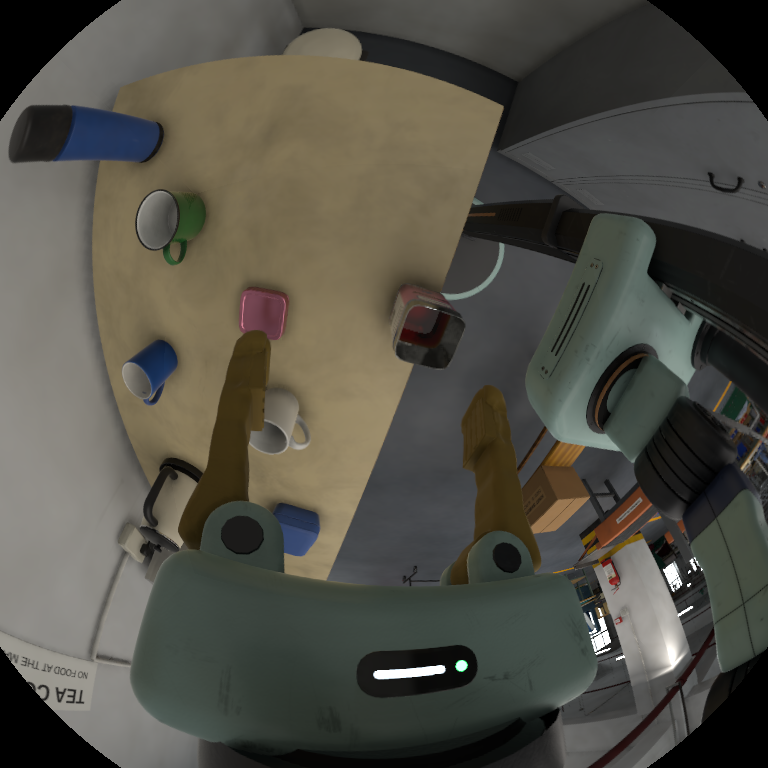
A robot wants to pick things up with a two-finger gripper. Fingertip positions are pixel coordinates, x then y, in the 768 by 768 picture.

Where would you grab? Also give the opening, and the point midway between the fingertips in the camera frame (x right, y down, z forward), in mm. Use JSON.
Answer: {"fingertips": [[132, 352], [159, 390]], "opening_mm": 90, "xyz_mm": [-433, -22, 381]}

